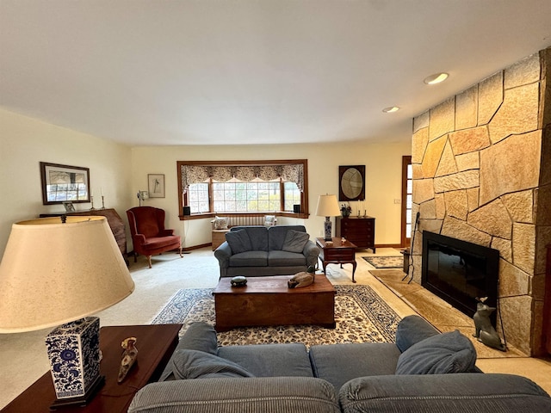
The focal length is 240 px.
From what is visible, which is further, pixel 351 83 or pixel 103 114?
pixel 103 114

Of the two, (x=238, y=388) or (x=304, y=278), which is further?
(x=304, y=278)

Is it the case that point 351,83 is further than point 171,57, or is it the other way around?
point 351,83

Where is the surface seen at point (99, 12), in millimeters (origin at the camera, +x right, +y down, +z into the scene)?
(-1011, -1115, 1371)

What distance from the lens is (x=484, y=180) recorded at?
246 centimetres

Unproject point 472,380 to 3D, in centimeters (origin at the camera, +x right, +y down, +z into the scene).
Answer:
(64, 56, 77)

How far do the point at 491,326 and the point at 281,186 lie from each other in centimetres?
472

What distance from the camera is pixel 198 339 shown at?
134 cm

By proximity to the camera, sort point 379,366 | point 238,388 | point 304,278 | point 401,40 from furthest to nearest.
point 304,278 > point 401,40 > point 379,366 > point 238,388

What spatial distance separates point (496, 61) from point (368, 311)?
271 centimetres

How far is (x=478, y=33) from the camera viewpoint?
1.63 metres

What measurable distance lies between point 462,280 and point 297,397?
2955 mm

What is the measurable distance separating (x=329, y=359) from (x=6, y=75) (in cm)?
340

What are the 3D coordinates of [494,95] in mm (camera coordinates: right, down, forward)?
(2108, -1064, 2297)

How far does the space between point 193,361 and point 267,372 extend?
0.53 meters

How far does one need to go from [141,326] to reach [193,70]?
1995 mm

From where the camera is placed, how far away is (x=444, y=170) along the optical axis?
305 cm

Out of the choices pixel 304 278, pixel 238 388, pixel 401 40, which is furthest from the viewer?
pixel 304 278

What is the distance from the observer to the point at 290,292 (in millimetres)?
2451

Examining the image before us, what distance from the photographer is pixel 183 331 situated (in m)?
2.47

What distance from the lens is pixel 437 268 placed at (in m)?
3.21

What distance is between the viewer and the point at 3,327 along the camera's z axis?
0.69 m

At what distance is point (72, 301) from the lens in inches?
29.1
